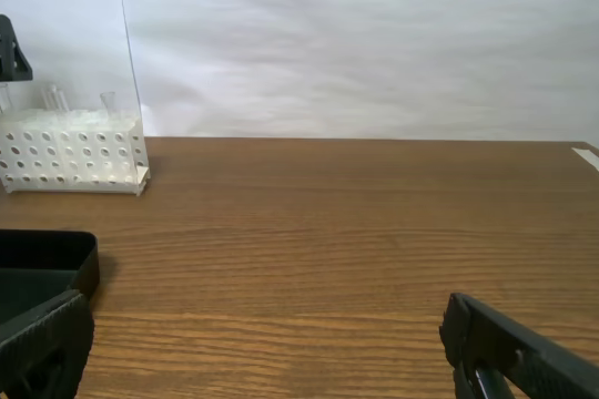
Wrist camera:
Prompt: How far is it, along the gripper's heading, from the fingertips to the white perforated rack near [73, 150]?
Response: Approximately 0.318 m.

Prompt: How far to the left or right of where the gripper is pointing is the white perforated rack?
Response: 0.257 m to the left.

